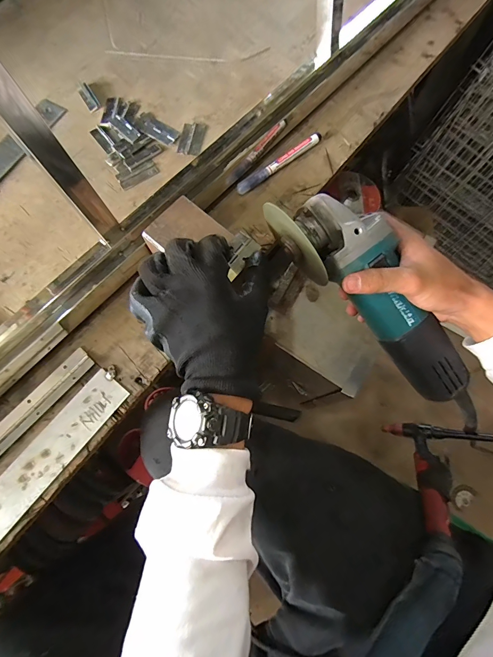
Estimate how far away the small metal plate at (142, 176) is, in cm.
44.0
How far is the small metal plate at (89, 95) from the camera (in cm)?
47.7
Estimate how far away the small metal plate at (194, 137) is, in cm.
45.5
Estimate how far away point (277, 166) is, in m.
0.429
